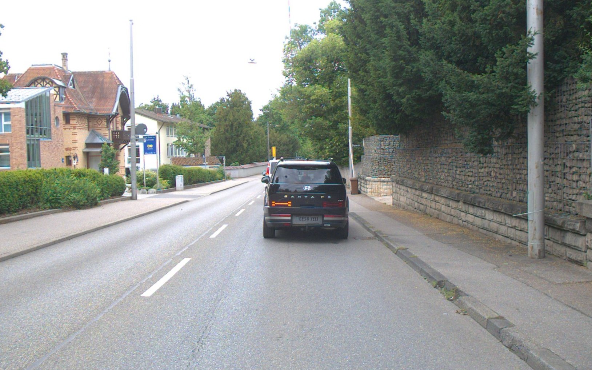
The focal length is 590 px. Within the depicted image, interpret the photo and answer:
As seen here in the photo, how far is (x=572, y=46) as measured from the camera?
30.8 ft

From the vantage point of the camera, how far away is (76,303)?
6.84 m

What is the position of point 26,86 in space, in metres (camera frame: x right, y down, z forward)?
(-23.76, -8.24, 51.58)

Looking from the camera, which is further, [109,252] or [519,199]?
[109,252]

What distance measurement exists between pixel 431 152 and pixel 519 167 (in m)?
6.51

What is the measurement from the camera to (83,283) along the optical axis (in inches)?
320

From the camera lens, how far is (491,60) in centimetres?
1042

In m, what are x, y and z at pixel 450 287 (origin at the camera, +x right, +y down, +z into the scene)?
(1.96, 1.23, 7.46)

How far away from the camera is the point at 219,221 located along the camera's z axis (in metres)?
16.9

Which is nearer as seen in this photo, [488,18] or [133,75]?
[488,18]

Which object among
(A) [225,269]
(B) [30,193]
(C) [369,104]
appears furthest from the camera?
(B) [30,193]

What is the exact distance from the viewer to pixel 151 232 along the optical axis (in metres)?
14.7

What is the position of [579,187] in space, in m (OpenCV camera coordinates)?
(4.12, 0.03, 8.54)

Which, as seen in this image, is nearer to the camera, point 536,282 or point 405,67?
point 536,282

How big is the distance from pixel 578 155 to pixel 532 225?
1.68m

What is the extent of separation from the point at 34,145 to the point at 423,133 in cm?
3490

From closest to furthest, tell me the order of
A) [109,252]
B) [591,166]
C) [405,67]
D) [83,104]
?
[591,166]
[109,252]
[405,67]
[83,104]

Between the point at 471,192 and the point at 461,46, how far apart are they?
4.06 meters

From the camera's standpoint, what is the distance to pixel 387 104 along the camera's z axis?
1651cm

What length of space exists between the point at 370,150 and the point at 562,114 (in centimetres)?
2256

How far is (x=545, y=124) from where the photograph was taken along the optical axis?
345 inches

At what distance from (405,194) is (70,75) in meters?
46.2

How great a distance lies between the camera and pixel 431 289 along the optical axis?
7.66m
